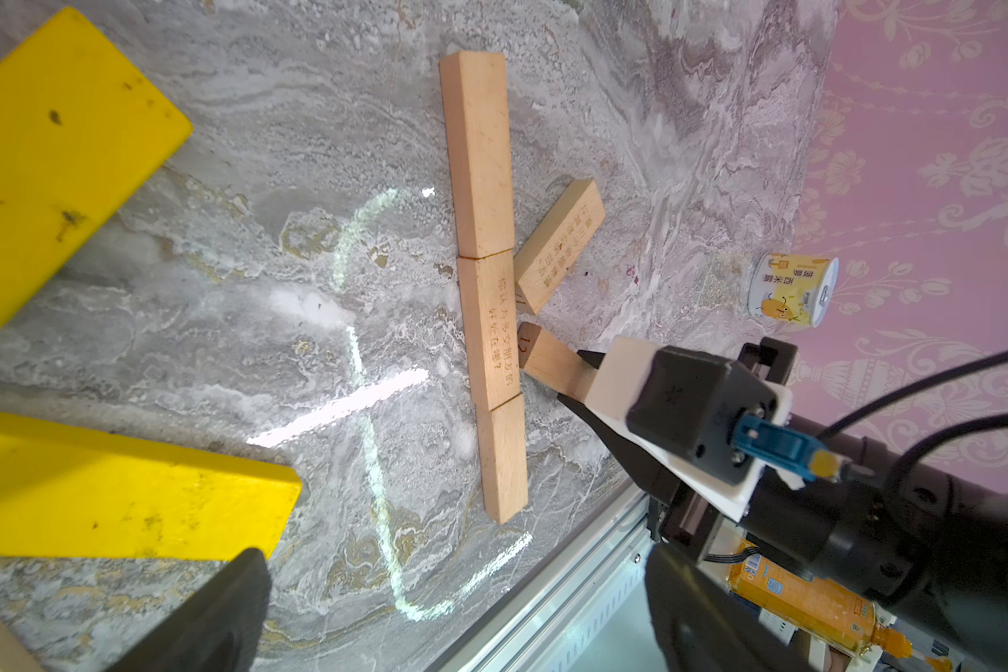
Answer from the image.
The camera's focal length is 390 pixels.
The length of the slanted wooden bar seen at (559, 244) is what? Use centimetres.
7.8
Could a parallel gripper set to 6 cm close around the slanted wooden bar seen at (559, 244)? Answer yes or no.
Yes.
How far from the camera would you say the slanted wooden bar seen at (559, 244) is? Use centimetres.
21.0
